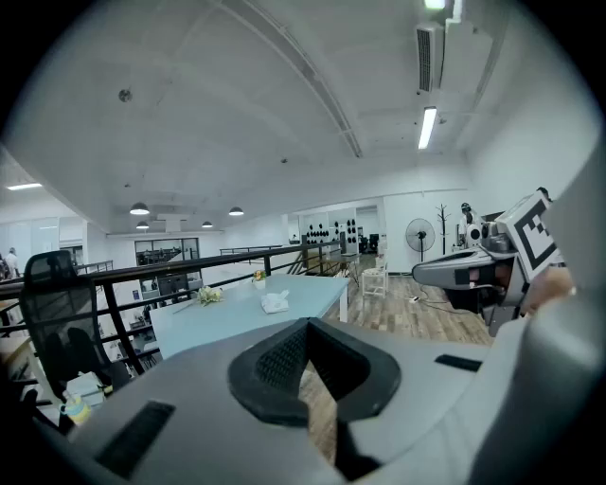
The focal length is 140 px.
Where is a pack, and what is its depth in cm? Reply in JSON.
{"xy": [276, 301], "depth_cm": 66.4}
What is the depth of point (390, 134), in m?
2.486
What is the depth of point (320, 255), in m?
2.698
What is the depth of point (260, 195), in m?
4.844
